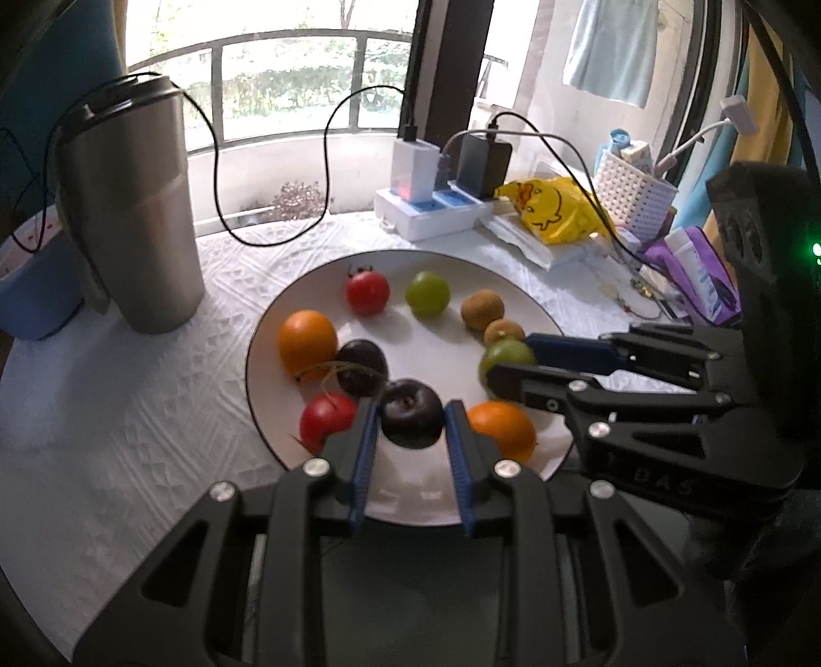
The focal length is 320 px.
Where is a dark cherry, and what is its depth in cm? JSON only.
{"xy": [412, 413], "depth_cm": 11.3}
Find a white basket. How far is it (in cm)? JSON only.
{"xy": [634, 198], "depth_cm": 29.5}
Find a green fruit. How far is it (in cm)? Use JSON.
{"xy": [506, 354], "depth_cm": 15.3}
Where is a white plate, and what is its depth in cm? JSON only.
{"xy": [452, 267], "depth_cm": 21.8}
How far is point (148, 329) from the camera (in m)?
0.165
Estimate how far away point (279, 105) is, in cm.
125.5
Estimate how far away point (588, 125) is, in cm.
136.0
